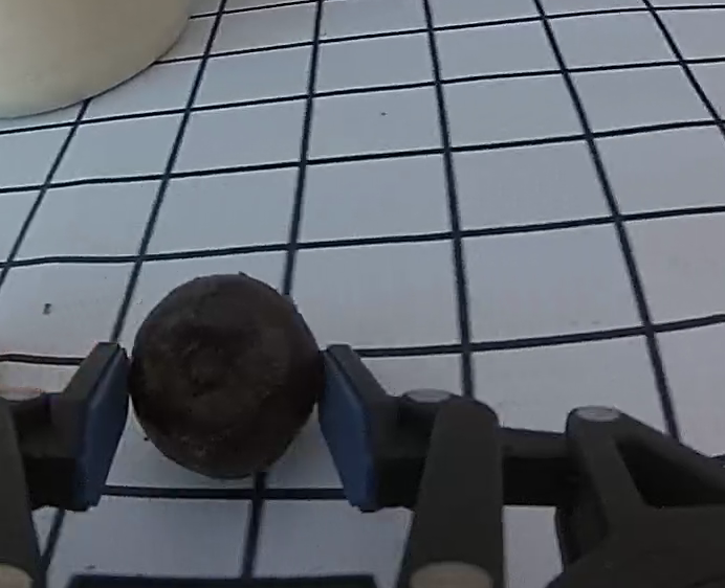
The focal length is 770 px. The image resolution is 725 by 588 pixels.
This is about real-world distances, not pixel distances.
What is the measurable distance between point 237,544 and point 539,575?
0.063 meters

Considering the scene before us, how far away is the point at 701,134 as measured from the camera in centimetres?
23.5

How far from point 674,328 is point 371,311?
7.9cm

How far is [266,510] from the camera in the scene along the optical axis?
16.6 centimetres

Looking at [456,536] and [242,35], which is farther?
[242,35]

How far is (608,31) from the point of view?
283 millimetres

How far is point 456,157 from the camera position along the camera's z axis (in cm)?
24.3

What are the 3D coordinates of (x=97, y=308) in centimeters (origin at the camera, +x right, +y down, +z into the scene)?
(-7.5, 0.5, 21.5)

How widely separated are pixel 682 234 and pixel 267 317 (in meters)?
0.128

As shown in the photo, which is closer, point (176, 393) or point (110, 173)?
point (176, 393)

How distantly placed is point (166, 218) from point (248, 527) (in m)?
0.113

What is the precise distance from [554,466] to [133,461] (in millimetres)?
115

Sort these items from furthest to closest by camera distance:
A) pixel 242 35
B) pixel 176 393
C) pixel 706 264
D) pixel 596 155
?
1. pixel 242 35
2. pixel 596 155
3. pixel 706 264
4. pixel 176 393

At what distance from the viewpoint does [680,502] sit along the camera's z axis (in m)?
0.083

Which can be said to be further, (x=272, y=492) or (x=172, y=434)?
(x=272, y=492)

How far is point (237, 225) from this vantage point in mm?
233

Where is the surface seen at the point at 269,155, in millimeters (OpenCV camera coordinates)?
(-30, -46, 255)

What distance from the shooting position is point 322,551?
0.159 metres

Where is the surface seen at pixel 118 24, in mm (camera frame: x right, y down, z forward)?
(-94, -105, 282)

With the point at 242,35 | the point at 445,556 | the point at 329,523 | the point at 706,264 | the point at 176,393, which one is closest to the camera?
the point at 445,556

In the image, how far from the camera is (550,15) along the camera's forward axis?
29.7 cm

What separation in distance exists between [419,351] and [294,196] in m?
0.073

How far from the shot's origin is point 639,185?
0.223 metres
